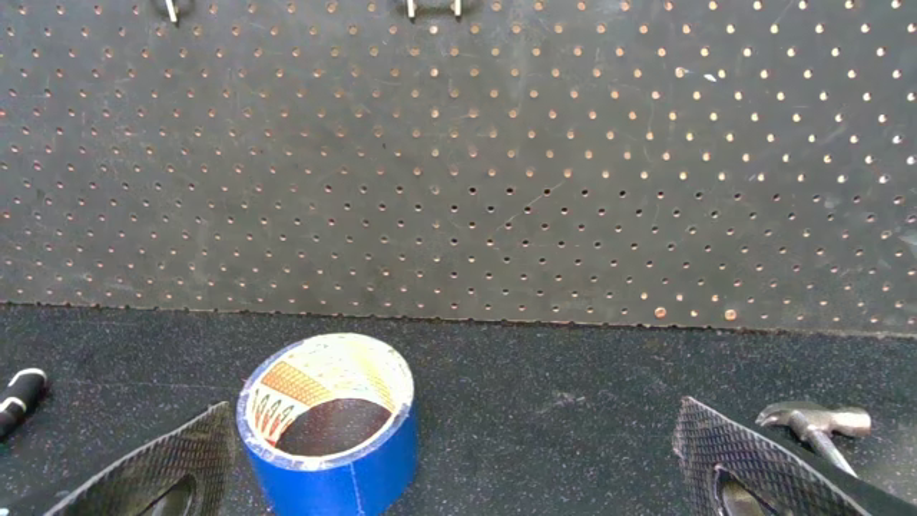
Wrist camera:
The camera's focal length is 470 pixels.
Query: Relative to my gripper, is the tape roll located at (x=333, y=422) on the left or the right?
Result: My answer: left.
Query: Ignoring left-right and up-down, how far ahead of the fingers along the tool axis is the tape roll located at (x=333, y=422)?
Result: 13.0 cm or so.
